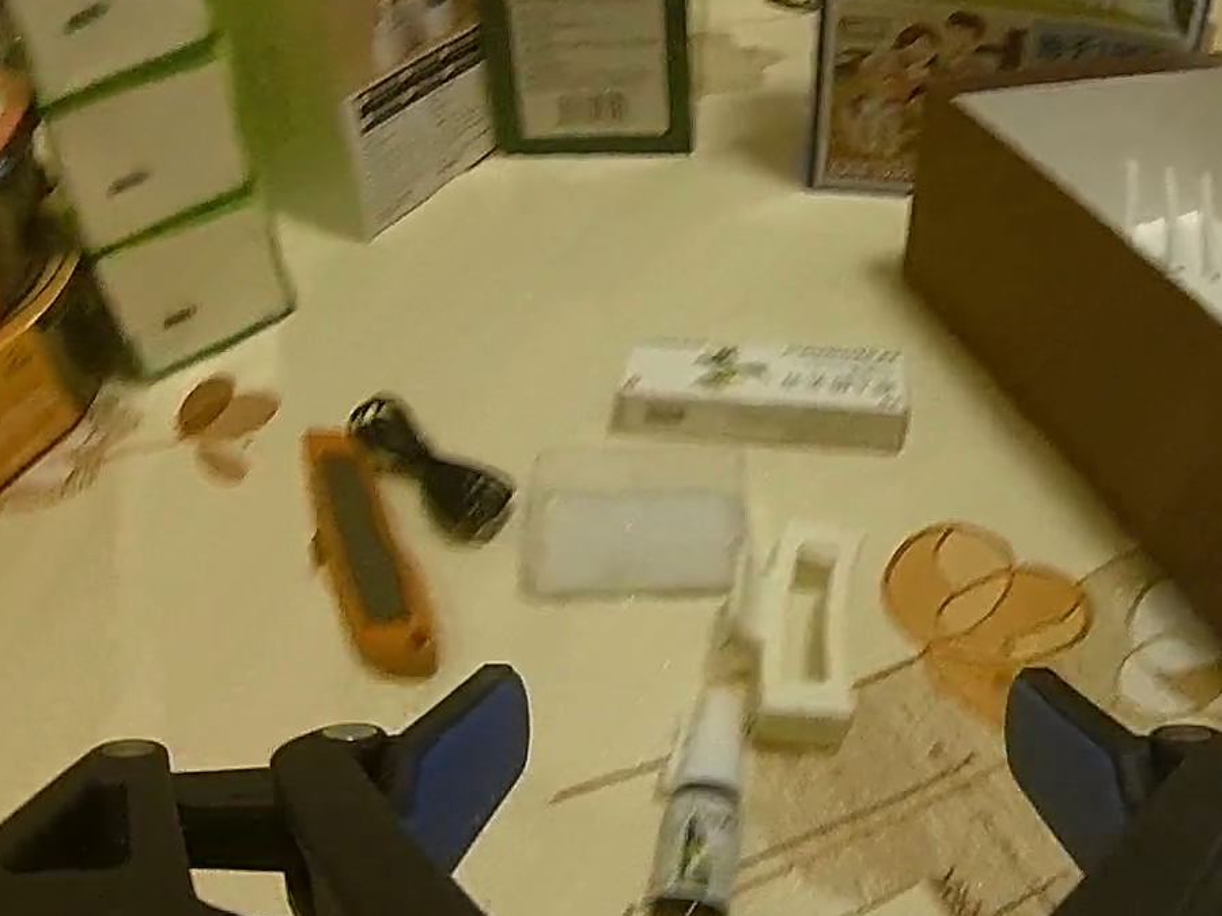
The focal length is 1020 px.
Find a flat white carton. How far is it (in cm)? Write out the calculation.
Location: (763, 397)
Endpoints: (618, 384), (910, 402)
Apparent span = √((910 − 618)² + (402 − 384)²) = 293 px
True span ≈ 12.7 cm
Depth = focal length × true span ÷ apparent span = 1020 × 12.7 ÷ 293 = 44.2 cm
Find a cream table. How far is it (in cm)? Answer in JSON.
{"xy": [49, 662], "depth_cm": 34.6}
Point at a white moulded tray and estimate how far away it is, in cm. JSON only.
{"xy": [810, 635], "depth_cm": 35.8}
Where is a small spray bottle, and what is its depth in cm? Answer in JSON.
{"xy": [702, 798], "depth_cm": 30.4}
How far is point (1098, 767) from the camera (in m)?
0.104
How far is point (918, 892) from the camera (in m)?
0.303
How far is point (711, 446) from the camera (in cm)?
44.9
